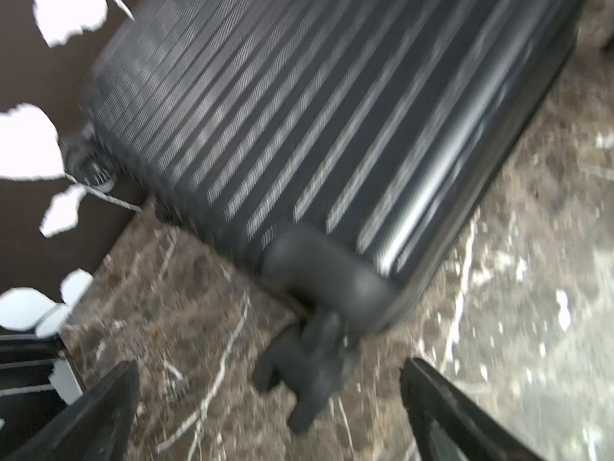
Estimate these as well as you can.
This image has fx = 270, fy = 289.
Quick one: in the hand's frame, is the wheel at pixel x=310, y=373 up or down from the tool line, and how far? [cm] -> down: 5.2cm
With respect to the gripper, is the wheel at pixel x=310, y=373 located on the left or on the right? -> right
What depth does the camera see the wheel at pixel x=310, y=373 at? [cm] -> 15.1cm
